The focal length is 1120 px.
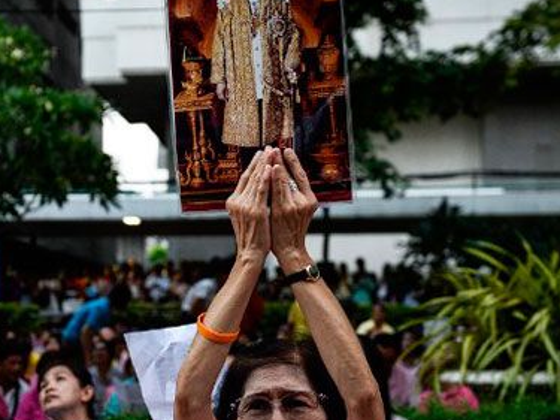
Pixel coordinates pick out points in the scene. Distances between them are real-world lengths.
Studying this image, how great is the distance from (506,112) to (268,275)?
9096 mm

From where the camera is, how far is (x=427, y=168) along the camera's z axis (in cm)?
3273

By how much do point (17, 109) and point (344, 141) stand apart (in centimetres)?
1785

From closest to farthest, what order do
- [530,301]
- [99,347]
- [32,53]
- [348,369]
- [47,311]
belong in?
[348,369] < [530,301] < [99,347] < [32,53] < [47,311]

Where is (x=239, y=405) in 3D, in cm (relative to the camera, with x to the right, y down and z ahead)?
(-12, 59, 334)

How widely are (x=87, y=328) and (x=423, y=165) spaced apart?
69.5ft

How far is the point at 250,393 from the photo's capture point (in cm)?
332

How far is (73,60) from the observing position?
49.6 metres

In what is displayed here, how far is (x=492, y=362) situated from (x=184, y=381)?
585 centimetres

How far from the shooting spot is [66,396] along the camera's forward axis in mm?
6088

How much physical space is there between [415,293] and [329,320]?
51.9 ft

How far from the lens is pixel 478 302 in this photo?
8584 mm

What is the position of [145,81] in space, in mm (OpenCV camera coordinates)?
(-3800, -3636, 31622)

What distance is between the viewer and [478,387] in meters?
8.34

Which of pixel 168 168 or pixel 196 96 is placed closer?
pixel 196 96

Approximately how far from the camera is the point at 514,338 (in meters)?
8.21

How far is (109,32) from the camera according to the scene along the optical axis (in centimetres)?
3194

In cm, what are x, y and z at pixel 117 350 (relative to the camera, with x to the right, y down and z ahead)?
(-196, 169, 1332)

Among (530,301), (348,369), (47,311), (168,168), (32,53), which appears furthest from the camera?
(168,168)

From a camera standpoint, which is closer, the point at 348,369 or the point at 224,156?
the point at 348,369

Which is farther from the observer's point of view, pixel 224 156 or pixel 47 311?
pixel 47 311

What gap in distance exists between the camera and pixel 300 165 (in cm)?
346

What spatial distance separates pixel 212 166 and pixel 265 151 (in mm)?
253
